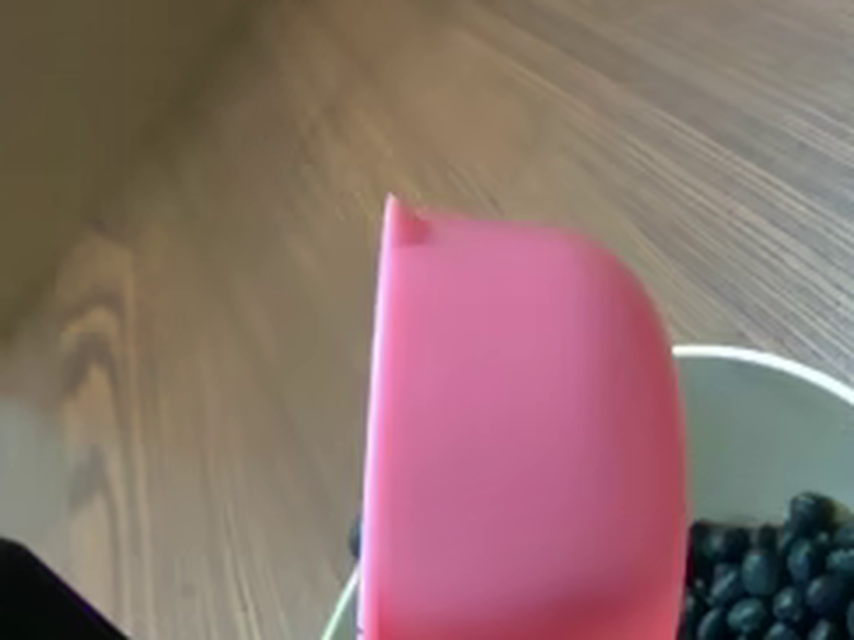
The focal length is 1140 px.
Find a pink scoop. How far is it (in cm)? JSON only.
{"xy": [526, 449], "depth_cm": 11.5}
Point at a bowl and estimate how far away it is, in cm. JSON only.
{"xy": [792, 435], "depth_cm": 23.9}
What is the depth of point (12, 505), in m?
0.788
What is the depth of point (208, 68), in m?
0.874
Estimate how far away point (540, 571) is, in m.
0.114
